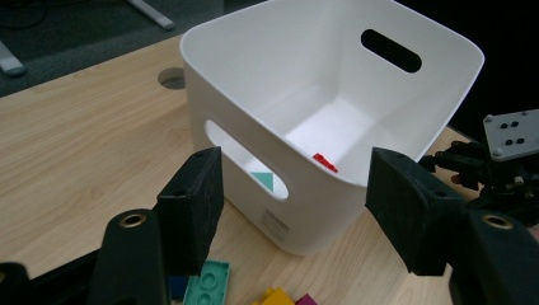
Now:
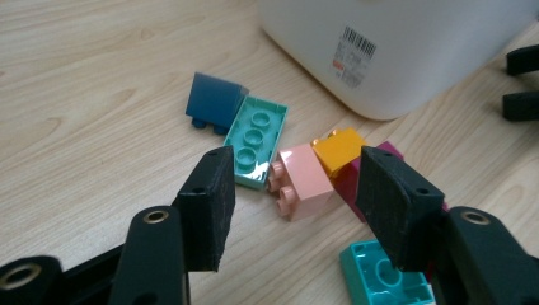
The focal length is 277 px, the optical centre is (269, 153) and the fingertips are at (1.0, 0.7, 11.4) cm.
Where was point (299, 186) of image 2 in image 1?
out of view
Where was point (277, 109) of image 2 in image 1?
[221, 265]
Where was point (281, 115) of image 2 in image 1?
[225, 270]
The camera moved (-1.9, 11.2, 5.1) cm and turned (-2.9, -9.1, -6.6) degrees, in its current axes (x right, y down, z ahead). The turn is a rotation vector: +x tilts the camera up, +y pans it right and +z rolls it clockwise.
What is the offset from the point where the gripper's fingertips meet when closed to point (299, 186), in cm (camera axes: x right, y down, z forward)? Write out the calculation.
In image 1: out of view, so can't triangulate
Depth by eye ≈ 14.2 cm
Right of the camera = (x - centre x) · depth / focal length = (299 - 269) · 14.2 / 277 = 1.5 cm
Down from the camera = (y - centre y) · depth / focal length = (186 - 153) · 14.2 / 277 = 1.7 cm
Offset = (right, down, depth) - fingertips = (1.5, 1.7, 14.2) - (1.0, 0.7, 11.4) = (0.5, 1.0, 2.8) cm
Would closing now pinch that exact spot? no
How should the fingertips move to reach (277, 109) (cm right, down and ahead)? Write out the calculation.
In image 1: (221, 265)
Lens distortion: small
Corrected for the turn = (221, 265) rotated by (2.9, 9.1, 6.6) degrees = (255, 244)
Shift in y = 244 - 109 = 135 px
Pixels from centre = 244 - 153 = 91 px
Depth = (focal length · move down - pixels from centre · move ahead) / shift = (277 · 11.2 - 91 · 5.1) / 135 = (3102.4 - 464.1) / 135 = 2638.3 / 135 = 19.5 cm
Right of the camera = (x - centre x) · depth / focal length = (277 - 269) · 19.5 / 277 = 0.6 cm
Down from the camera = (y - centre y) · depth / focal length = (109 - 153) · 19.5 / 277 = -3.1 cm
Offset = (right, down, depth) - fingertips = (0.6, -3.1, 19.5) - (1.0, 0.7, 11.4) = (-0.4, -3.8, 8.1) cm
Would closing now pinch that exact spot? no
